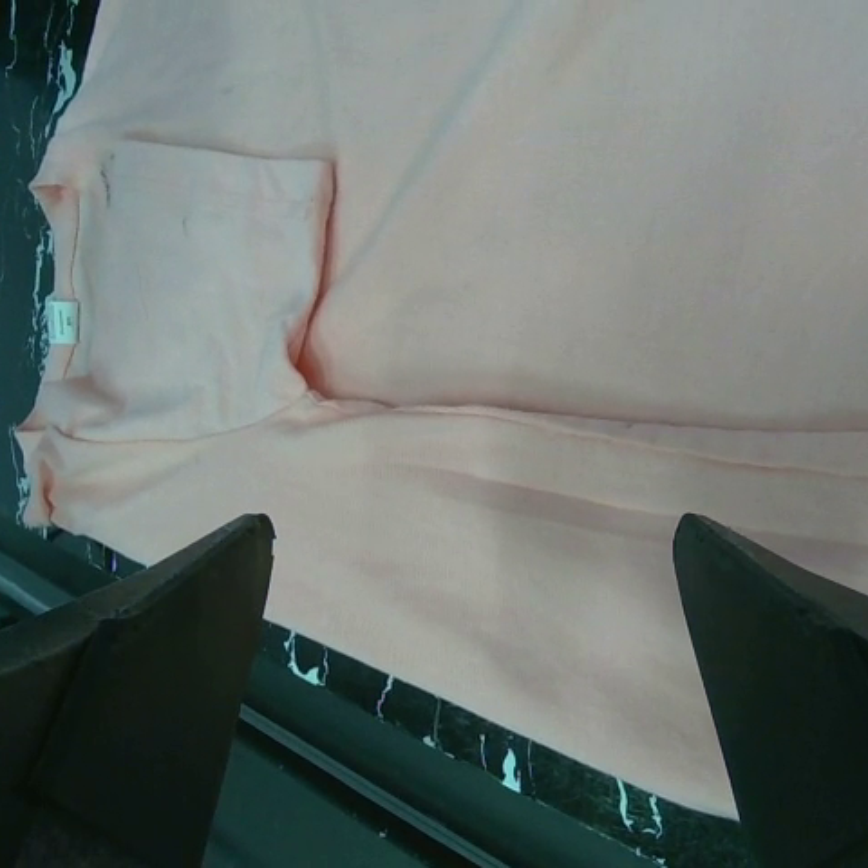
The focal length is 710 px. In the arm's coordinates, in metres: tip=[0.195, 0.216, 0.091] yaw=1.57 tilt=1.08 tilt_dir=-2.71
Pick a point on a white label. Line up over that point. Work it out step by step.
White label: pixel (60, 311)
Where the gripper would land: (630, 518)
Error right in the picture ≈ -0.352 m
Error up in the picture ≈ 0.115 m
Picture right, in the arm's axes = (cos(yaw), sin(yaw)) = (cos(1.57), sin(1.57)) = (0.001, 1.000)
Picture up, in the arm's axes = (-sin(yaw), cos(yaw)) = (-1.000, 0.001)
Move = error right × picture right + error up × picture up = -0.352 × (0.001, 1.000) + 0.115 × (-1.000, 0.001) = (-0.115, -0.352) m
New position = tip + move = (0.195, 0.216) + (-0.115, -0.352) = (0.080, -0.136) m
Length of the move = √((-0.115)² + (-0.352)²) = 0.370 m
Lined up to begin with (within 0.02 m)? 0.370 ≥ 0.02, so no
